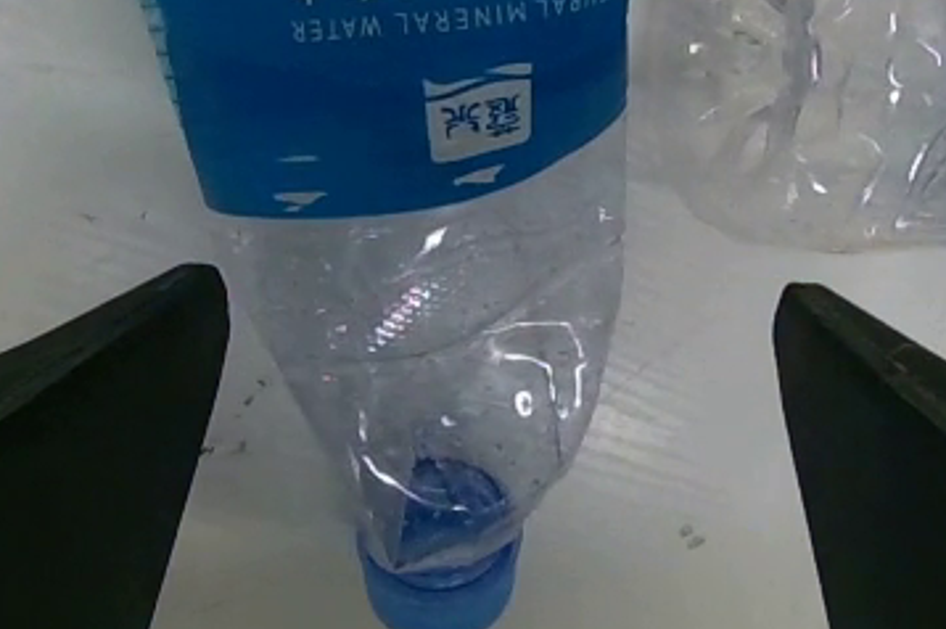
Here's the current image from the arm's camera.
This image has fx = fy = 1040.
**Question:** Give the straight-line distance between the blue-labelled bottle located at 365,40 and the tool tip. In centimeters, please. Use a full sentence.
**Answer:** Measured at the fingertips, my distance to the blue-labelled bottle located at 365,40 is 4.1 cm.

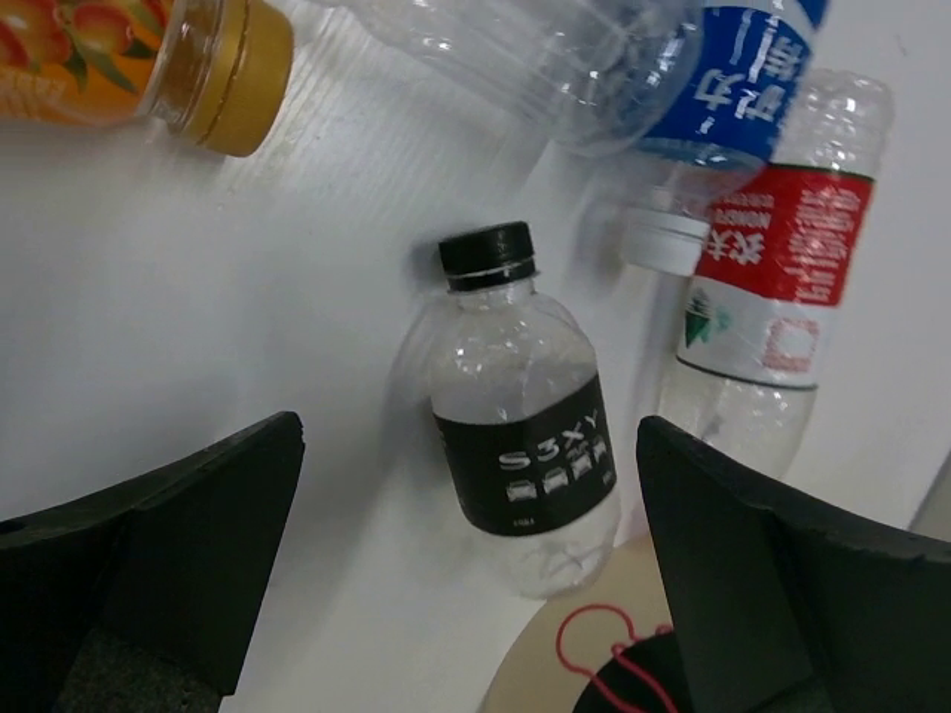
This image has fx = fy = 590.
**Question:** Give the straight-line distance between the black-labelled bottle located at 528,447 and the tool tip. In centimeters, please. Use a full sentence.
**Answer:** Measured at the fingertips, my distance to the black-labelled bottle located at 528,447 is 4.6 cm.

